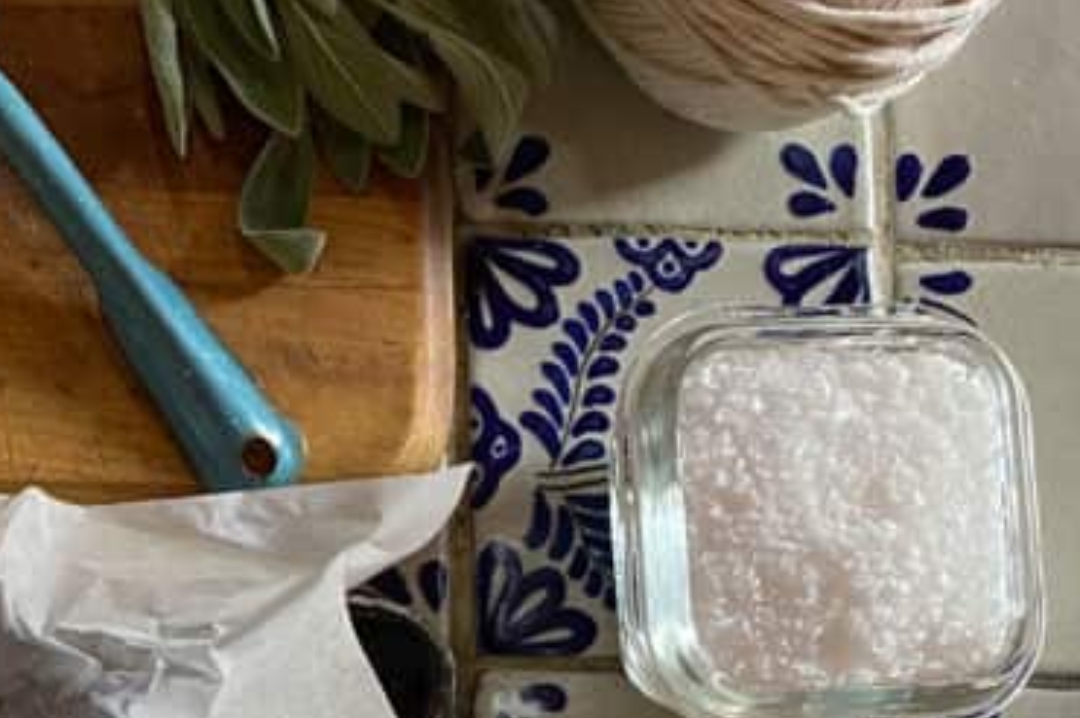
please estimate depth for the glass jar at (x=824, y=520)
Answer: 92.5 cm
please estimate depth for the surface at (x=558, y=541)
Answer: 97.9 cm
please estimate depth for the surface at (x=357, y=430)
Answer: 94.9 cm
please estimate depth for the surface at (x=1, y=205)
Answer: 94.7 cm
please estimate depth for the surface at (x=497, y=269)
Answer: 98.2 cm
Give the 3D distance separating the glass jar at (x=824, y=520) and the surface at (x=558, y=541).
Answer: 7.4 cm
